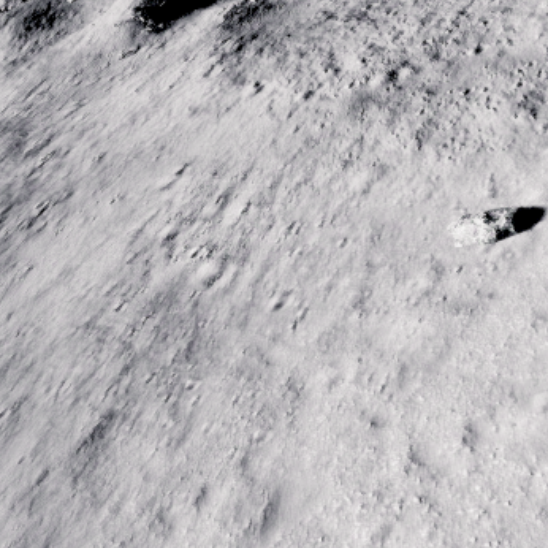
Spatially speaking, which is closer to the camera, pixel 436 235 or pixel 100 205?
pixel 436 235

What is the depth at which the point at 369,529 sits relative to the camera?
26.7ft

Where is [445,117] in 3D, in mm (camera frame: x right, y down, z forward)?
(6476, -5681, 19302)

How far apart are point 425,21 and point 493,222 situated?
63.3ft

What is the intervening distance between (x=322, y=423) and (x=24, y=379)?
1205cm

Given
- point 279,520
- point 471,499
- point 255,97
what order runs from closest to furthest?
point 471,499
point 279,520
point 255,97

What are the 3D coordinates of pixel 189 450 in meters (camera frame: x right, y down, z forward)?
(-2.06, 4.39, 12.25)

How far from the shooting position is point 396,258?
14.5 metres

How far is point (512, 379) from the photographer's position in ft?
30.3

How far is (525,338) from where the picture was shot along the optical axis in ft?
32.5

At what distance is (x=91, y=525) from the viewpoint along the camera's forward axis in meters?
11.7

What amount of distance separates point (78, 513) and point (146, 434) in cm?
243

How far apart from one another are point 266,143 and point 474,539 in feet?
68.3

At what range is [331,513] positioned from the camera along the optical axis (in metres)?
8.79

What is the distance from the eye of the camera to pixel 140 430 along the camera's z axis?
13.7 m

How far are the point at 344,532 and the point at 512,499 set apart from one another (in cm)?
292

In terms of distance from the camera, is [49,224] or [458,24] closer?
[458,24]

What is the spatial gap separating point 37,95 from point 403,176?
4523 cm

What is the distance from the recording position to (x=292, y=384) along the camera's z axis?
1240 cm

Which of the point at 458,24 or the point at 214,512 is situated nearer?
the point at 214,512

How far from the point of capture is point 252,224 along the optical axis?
1999 centimetres

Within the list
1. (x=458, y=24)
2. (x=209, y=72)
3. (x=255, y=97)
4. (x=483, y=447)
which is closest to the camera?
(x=483, y=447)

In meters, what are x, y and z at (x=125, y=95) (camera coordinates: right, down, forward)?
(-10.68, -12.79, 41.21)
